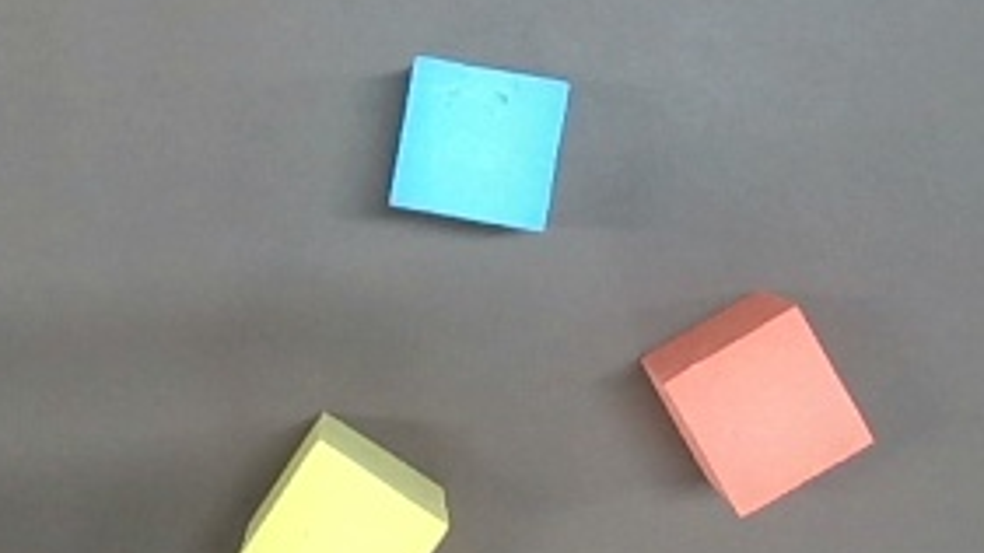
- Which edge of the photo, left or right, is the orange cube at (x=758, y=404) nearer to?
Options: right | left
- right
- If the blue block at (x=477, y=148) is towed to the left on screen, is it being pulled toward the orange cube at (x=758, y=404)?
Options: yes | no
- no
